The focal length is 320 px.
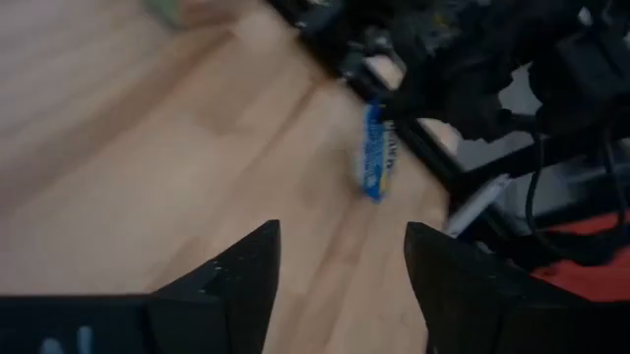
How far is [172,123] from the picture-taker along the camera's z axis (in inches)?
13.19

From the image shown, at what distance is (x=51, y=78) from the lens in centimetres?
28.0

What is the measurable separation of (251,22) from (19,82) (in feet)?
0.975

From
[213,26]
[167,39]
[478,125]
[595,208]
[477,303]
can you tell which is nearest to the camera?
[477,303]

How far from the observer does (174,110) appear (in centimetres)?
34.2

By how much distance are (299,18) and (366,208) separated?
13.00 inches

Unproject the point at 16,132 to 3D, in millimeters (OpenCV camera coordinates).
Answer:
(-239, -38, 251)

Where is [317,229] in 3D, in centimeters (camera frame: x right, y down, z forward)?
(0.0, 6.2, 40.1)

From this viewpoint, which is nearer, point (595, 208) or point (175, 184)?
point (175, 184)

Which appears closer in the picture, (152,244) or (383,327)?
(152,244)

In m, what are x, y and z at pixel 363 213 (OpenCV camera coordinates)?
(0.067, 0.048, 0.461)

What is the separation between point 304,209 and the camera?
40.0 centimetres

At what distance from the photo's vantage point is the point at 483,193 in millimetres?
567

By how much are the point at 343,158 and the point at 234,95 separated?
0.179 m

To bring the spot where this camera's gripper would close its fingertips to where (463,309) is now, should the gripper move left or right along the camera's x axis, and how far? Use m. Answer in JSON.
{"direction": "right", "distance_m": 0.023}

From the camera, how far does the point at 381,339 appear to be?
397 millimetres

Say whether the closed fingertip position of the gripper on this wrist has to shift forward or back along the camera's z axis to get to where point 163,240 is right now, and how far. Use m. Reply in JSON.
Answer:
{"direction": "forward", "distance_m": 0.179}

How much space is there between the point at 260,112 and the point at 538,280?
15.18 inches

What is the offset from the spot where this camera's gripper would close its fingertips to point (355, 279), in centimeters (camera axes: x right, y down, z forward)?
(3.9, 10.8, 29.8)

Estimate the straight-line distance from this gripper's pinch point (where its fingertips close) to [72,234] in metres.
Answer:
0.247

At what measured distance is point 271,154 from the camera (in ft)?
1.309

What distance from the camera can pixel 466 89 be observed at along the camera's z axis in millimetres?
314

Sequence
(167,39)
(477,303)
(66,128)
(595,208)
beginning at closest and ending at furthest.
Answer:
(477,303)
(66,128)
(167,39)
(595,208)

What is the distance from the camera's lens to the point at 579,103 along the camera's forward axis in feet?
0.858

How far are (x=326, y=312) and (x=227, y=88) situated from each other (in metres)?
0.293

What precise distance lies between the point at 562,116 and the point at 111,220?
0.398 metres

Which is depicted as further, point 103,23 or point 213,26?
point 213,26
